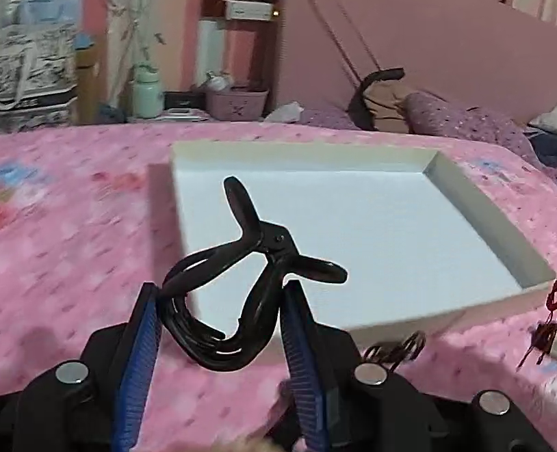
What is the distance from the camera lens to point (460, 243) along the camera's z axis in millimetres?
407

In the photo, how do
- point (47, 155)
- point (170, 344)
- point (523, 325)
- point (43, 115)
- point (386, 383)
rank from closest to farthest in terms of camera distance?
point (386, 383) < point (170, 344) < point (523, 325) < point (47, 155) < point (43, 115)

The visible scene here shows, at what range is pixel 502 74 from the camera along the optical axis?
1585 mm

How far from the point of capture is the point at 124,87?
1240 mm

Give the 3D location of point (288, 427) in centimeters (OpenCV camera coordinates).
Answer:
(0.8, 11.0, 21.2)

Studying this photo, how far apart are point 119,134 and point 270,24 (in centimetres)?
97.3

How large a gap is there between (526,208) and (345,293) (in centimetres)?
32.0

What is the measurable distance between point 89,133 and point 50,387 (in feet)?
1.47

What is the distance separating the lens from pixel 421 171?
1.682 ft

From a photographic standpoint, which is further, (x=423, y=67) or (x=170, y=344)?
(x=423, y=67)

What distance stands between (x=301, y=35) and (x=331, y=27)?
4.38 inches

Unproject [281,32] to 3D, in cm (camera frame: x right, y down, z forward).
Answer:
(2.2, -58.7, 119.8)

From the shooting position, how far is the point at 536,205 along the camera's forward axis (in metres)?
0.50

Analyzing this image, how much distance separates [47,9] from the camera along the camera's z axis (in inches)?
37.27

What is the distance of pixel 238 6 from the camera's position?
118.9 centimetres

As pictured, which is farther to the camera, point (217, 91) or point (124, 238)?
point (217, 91)

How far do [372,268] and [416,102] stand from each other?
3.409 ft

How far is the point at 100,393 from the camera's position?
2.73 inches

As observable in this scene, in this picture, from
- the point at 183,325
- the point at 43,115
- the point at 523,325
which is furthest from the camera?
the point at 43,115

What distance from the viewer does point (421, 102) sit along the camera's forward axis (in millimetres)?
1225

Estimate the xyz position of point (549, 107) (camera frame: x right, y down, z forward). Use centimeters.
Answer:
(142.1, -56.4, 179.1)

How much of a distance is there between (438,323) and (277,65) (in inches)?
44.57

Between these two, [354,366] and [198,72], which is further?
[198,72]
